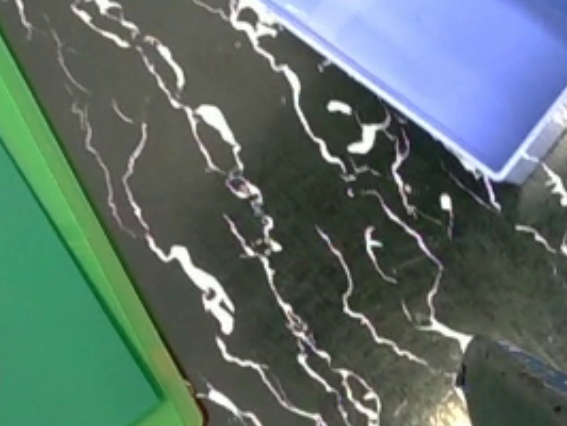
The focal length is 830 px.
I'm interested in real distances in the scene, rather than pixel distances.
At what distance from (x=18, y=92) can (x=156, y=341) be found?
0.163m

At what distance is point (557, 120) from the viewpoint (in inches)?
12.47

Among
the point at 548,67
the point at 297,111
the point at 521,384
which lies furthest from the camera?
the point at 297,111

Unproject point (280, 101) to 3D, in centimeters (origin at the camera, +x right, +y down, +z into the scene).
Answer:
(-0.2, -5.5, 41.2)

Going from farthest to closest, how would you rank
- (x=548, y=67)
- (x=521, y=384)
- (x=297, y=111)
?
(x=297, y=111), (x=548, y=67), (x=521, y=384)

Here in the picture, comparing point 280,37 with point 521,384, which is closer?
point 521,384

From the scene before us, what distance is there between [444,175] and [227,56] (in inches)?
4.97

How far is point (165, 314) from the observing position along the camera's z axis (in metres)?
0.426

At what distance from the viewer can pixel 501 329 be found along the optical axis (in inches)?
14.54

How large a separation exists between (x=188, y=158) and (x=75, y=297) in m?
0.094

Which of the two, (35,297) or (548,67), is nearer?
(548,67)

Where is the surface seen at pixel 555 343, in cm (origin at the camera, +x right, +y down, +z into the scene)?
(11.6, 5.7, 36.1)

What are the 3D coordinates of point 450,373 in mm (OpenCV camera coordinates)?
(75, 73, 376)

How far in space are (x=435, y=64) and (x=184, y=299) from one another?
0.168 meters

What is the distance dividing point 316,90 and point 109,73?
0.387ft

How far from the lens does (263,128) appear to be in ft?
1.359

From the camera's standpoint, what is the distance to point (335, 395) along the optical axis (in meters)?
0.393

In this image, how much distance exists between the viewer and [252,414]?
406 mm

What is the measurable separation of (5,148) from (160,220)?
10.4 centimetres

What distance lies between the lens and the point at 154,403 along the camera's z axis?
1.351 ft

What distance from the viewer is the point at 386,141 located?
0.393m

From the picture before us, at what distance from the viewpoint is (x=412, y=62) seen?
38.6 cm
